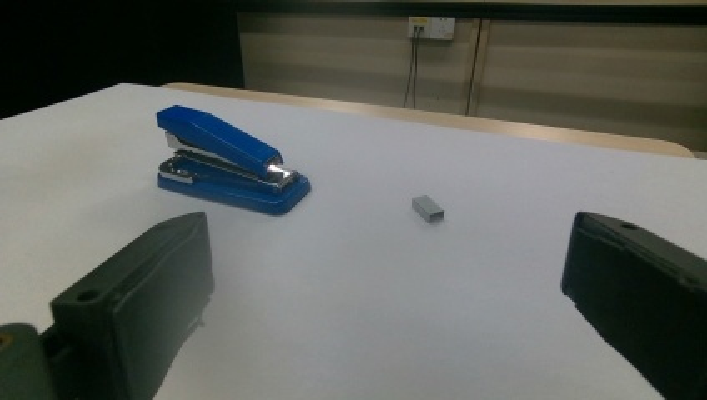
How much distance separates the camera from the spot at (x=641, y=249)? about 6.9 centimeters
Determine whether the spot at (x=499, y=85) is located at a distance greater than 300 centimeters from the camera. nope
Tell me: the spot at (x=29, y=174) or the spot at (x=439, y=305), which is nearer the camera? the spot at (x=439, y=305)
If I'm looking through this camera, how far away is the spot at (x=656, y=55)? about 117.5 centimeters
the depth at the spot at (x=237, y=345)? about 18.1 centimeters
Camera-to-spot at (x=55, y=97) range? about 81.6 centimeters
